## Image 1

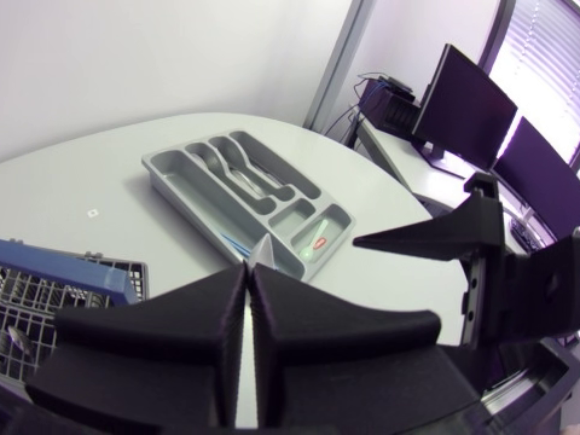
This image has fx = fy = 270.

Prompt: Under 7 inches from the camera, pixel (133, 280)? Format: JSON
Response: {"estimate": false}

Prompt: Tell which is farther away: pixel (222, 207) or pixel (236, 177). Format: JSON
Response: {"estimate": "pixel (236, 177)"}

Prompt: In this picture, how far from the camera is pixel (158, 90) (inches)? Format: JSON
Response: {"estimate_in": 24.1}

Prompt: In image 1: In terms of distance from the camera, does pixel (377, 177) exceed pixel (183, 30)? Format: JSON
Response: {"estimate": true}

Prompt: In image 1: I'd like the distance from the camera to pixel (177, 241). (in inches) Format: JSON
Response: {"estimate_in": 16.3}

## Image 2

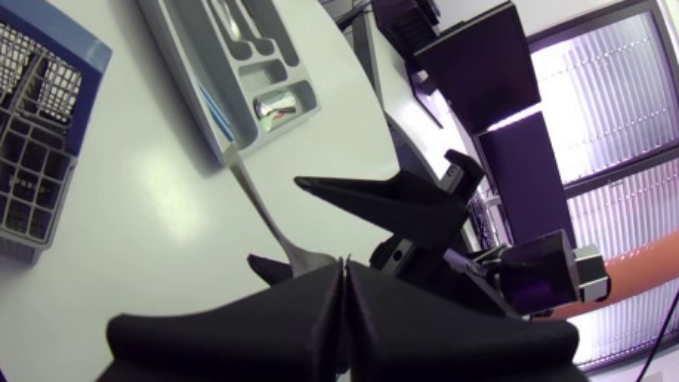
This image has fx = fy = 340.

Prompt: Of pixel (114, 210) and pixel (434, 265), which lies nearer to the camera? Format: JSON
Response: {"estimate": "pixel (434, 265)"}

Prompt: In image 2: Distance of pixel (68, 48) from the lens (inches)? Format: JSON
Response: {"estimate_in": 3.9}

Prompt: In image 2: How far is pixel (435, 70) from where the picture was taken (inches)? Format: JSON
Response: {"estimate_in": 49.3}

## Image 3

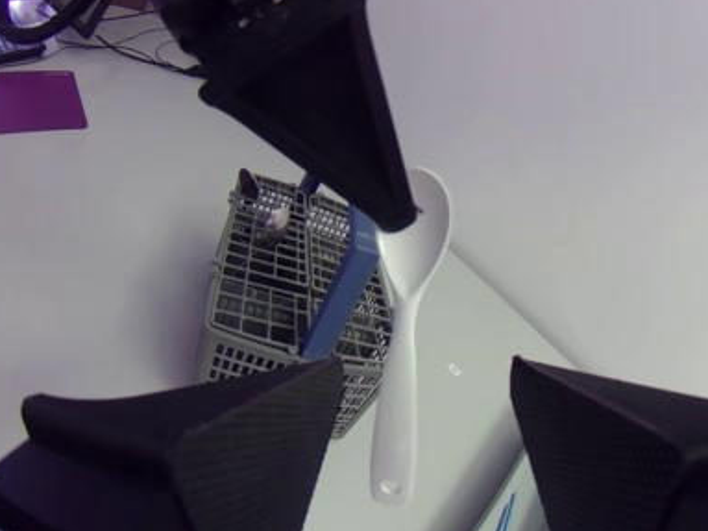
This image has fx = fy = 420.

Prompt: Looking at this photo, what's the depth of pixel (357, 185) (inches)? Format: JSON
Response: {"estimate_in": 5.2}

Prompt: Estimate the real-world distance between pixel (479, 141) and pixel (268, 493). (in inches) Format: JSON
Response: {"estimate_in": 29.2}

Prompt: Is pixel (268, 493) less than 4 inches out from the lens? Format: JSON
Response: {"estimate": true}

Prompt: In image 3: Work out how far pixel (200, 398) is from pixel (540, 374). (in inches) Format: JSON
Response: {"estimate_in": 2.9}

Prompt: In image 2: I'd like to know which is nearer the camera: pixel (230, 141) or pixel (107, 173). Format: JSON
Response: {"estimate": "pixel (107, 173)"}

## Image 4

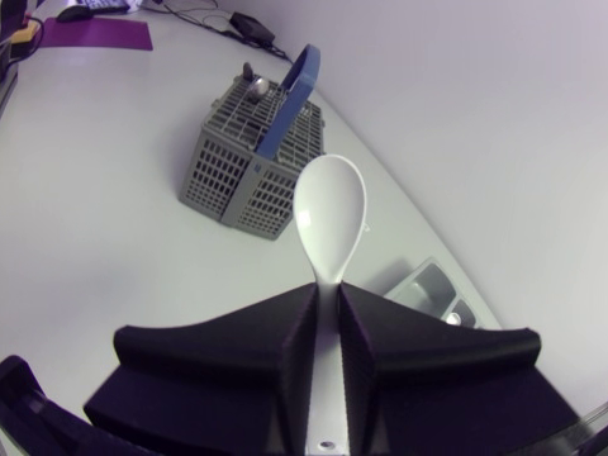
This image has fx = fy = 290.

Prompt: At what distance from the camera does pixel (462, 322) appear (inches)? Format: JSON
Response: {"estimate_in": 17.2}

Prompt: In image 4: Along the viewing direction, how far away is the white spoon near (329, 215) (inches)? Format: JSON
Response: {"estimate_in": 4.3}

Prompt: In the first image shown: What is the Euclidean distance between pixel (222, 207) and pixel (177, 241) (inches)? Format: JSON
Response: {"estimate_in": 4.3}

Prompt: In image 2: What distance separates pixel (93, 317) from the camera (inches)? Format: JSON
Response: {"estimate_in": 9.2}

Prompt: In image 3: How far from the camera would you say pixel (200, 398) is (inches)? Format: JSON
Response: {"estimate_in": 2.8}

